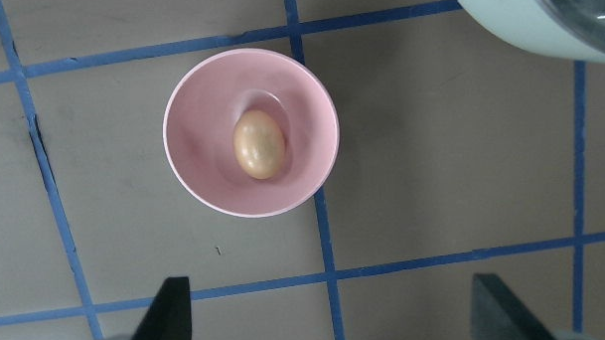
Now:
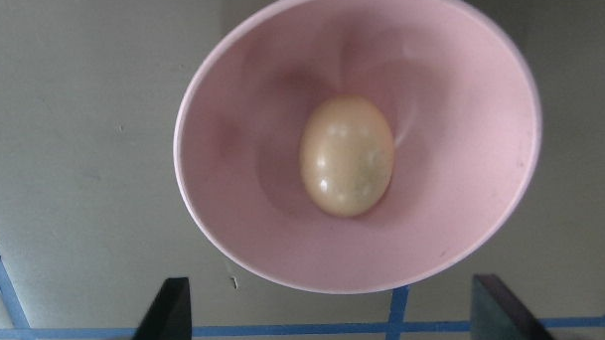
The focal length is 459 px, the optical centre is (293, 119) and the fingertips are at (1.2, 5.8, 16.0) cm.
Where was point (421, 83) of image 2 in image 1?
[293, 101]
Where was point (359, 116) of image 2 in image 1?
[258, 119]
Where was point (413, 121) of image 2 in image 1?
[296, 124]
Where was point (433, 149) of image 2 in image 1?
[310, 138]
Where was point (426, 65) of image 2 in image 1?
[291, 92]
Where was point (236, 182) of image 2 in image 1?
[204, 167]
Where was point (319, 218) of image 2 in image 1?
[254, 187]
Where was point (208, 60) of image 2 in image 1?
[173, 95]
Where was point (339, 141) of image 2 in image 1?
[250, 134]
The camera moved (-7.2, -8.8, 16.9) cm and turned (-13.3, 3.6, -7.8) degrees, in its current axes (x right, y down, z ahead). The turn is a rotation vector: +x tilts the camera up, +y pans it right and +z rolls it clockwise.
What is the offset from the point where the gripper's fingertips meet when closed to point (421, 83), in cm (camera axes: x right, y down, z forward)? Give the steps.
Match in image 1: (293, 101)
Lens distortion: small
Corrected for the turn = (293, 101) rotated by (13.3, -3.6, 7.8) degrees = (274, -10)
Parallax in x = 274 - 421 = -147 px
Pixels from centre = 274 - 293 = -19 px
Depth = (focal length · move right - pixels from centre · move ahead) / parallax = (459 · (-7.2) - (-19) · 16.9) / (-147) = (-3304.8 - (-321.1)) / (-147) = -2983.7 / (-147) = 20.3 cm
Right of the camera = (x - centre x) · depth / focal length = (421 - 293) · 20.3 / 459 = 5.7 cm
Down from the camera = (y - centre y) · depth / focal length = (83 - 119) · 20.3 / 459 = -1.6 cm
Offset = (right, down, depth) - fingertips = (5.7, -1.6, 20.3) - (1.2, 5.8, 16.0) = (4.5, -7.4, 4.3) cm
Would closing now pinch that exact spot? no
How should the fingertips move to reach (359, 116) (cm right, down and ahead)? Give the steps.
Match in image 1: (258, 119)
Lens distortion: small
Corrected for the turn = (258, 119) rotated by (13.3, -3.6, 7.8) degrees = (235, 3)
Parallax in x = 235 - 359 = -124 px
Pixels from centre = 235 - 293 = -58 px
Depth = (focal length · move right - pixels from centre · move ahead) / parallax = (459 · (-7.2) - (-58) · 16.9) / (-124) = (-3304.8 - (-980.2)) / (-124) = -2324.6 / (-124) = 18.7 cm
Right of the camera = (x - centre x) · depth / focal length = (359 - 293) · 18.7 / 459 = 2.7 cm
Down from the camera = (y - centre y) · depth / focal length = (116 - 119) · 18.7 / 459 = -0.1 cm
Offset = (right, down, depth) - fingertips = (2.7, -0.1, 18.7) - (1.2, 5.8, 16.0) = (1.5, -5.9, 2.7) cm
Would closing now pinch that exact spot? no
